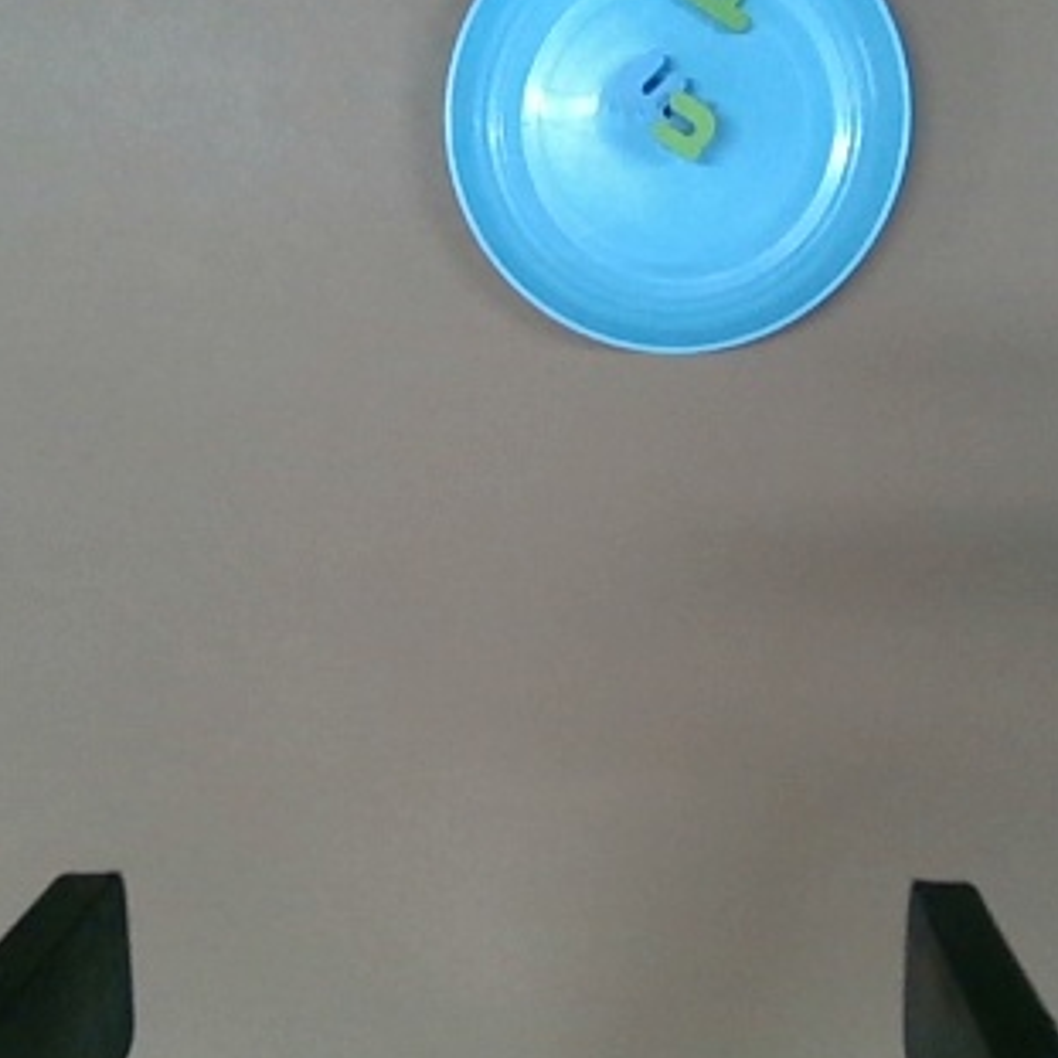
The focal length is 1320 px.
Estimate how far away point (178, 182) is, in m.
0.61
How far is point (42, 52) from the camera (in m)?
0.60
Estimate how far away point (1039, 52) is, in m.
0.58
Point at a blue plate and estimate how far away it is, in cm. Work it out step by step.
Position in the image: (552, 209)
Edges: (443, 113), (910, 113)
Size in the image = 910 - 443 = 467 px
True size: about 20.1 cm
Depth = focal length * true size / size in the image = 1320 * 20.1 / 467 = 56.8 cm
